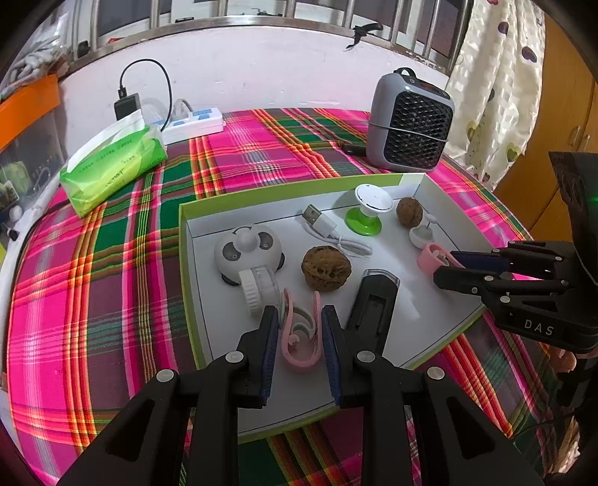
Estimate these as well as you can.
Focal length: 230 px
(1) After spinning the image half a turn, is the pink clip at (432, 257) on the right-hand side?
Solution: no
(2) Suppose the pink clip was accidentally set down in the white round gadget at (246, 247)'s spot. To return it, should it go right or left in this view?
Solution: right
